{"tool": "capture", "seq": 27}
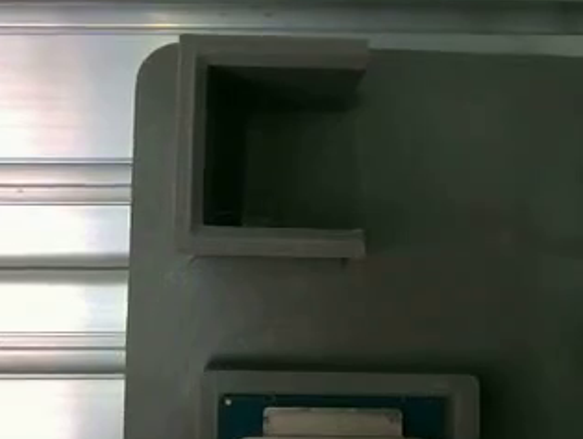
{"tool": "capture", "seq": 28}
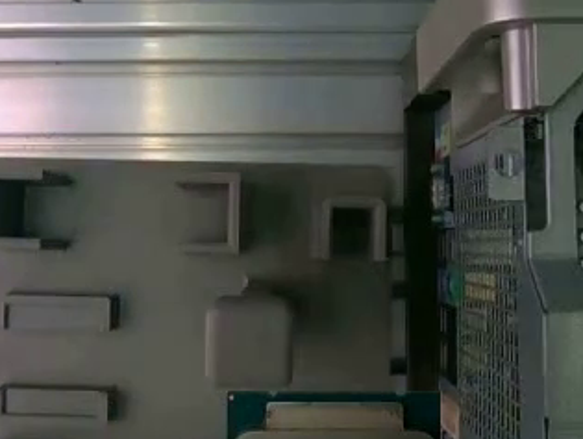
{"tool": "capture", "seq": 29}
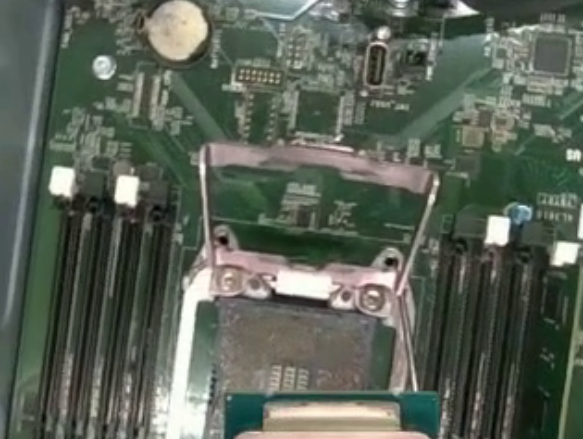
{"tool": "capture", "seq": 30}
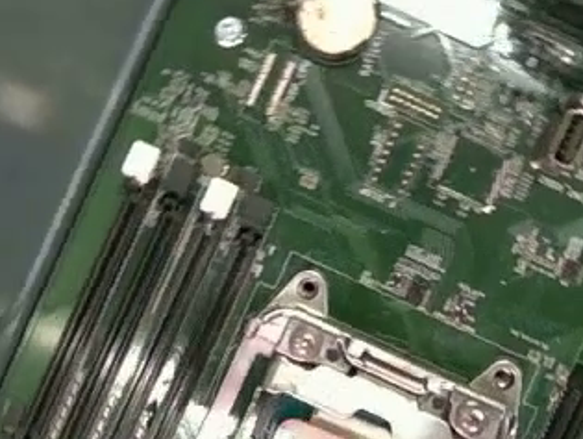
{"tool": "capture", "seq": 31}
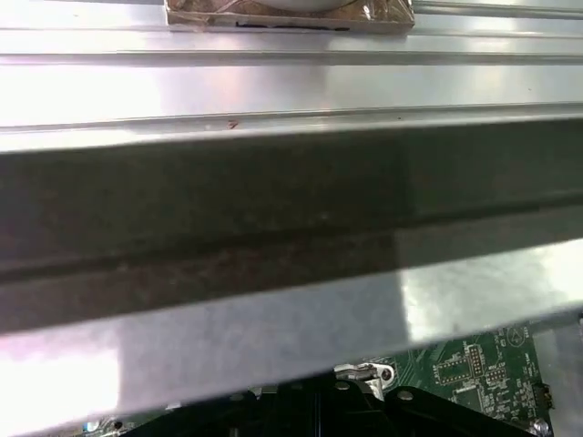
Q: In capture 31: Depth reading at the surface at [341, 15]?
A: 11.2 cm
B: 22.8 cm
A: B
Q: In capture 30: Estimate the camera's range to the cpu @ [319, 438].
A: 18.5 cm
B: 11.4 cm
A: A
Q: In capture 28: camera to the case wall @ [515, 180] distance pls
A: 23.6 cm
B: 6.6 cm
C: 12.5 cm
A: A
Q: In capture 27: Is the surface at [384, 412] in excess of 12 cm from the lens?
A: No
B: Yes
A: B
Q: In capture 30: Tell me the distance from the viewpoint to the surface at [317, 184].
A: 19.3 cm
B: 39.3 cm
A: A
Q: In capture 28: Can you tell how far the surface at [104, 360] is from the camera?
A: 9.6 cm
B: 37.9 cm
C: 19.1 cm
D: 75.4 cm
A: B
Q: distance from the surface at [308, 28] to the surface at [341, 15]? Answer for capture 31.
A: 2.2 cm
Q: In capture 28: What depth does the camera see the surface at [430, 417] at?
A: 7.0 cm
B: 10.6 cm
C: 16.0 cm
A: C
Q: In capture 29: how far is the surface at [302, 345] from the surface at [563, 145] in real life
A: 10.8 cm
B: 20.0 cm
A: A
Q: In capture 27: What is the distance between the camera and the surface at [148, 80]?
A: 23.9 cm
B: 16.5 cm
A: B
